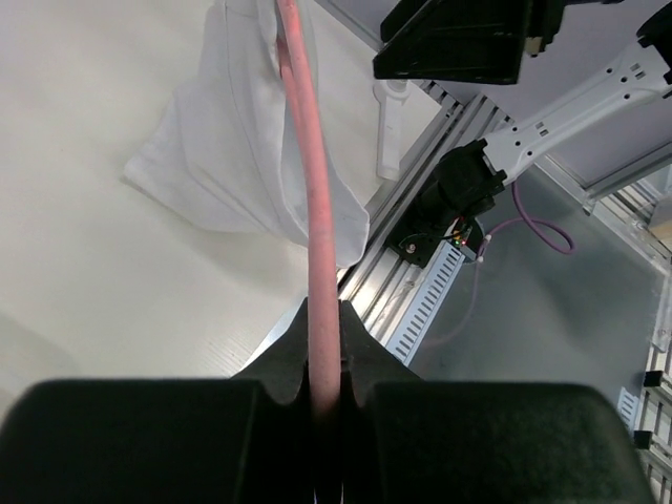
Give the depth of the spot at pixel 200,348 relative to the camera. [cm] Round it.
46
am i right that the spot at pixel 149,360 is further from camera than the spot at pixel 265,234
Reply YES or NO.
NO
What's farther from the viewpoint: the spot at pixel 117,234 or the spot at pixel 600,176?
spot at pixel 600,176
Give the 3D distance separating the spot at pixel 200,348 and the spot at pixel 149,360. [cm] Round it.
5
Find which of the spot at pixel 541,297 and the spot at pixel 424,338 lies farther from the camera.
spot at pixel 541,297
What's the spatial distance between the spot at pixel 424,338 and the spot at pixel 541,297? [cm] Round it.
24
